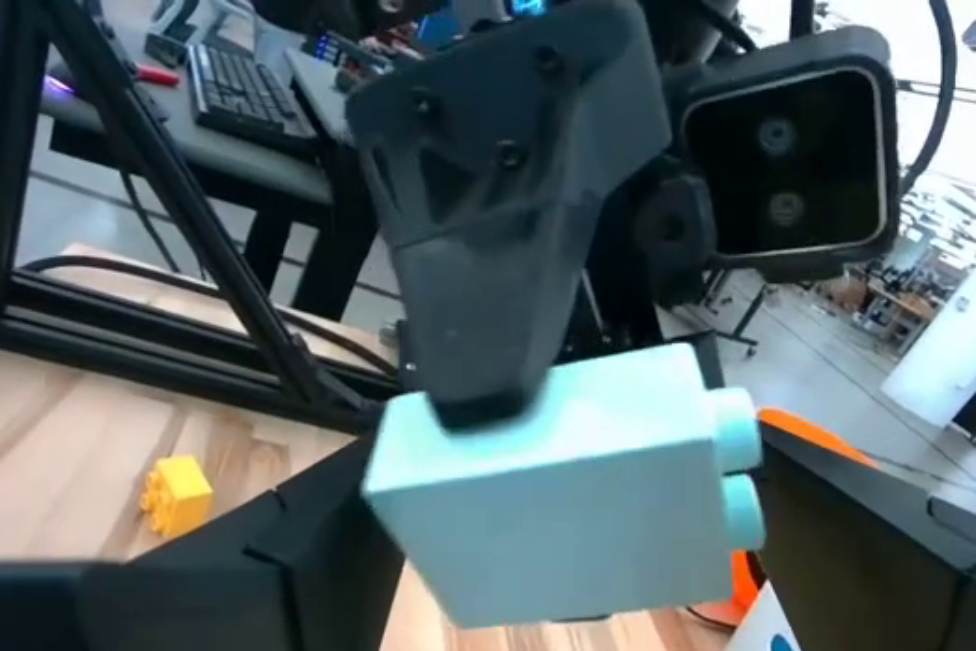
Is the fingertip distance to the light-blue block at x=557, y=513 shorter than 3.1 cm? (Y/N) N
